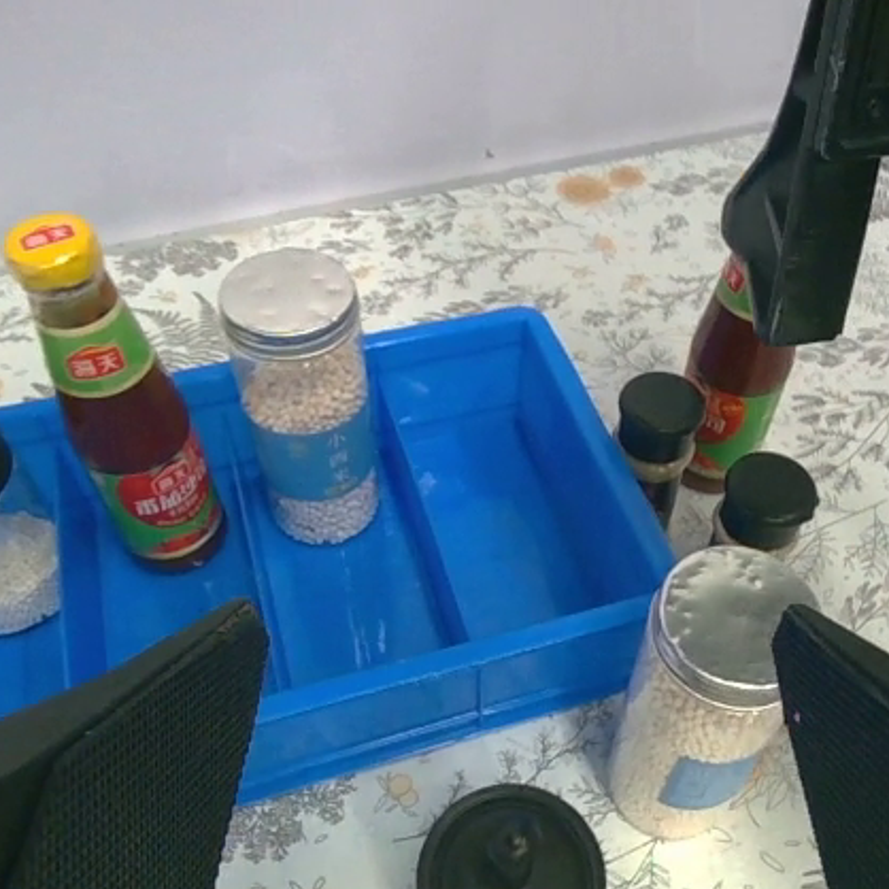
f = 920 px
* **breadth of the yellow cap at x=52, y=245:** 1.3 inches
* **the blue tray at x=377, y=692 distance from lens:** 14.1 inches
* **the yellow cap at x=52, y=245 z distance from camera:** 13.2 inches
